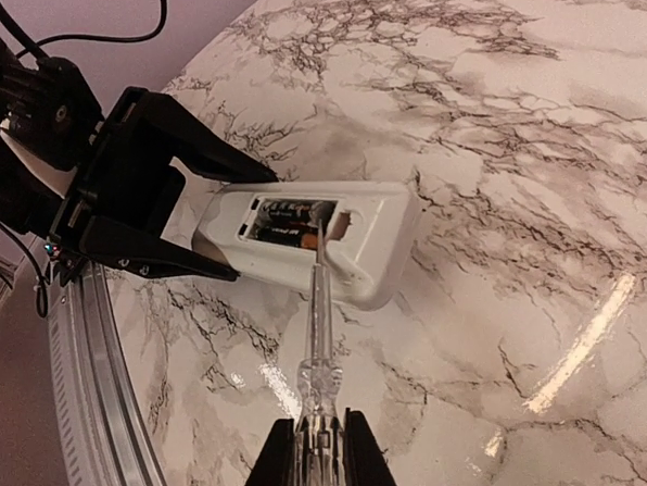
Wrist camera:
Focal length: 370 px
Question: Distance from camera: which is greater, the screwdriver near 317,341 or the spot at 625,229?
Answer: spot at 625,229

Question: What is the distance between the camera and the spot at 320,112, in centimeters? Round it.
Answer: 29

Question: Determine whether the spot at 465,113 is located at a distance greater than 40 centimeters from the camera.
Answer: nope

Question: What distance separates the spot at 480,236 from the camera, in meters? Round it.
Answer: 0.18

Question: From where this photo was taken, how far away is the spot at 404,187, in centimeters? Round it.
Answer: 13

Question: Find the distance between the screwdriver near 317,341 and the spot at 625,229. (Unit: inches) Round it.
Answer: 6

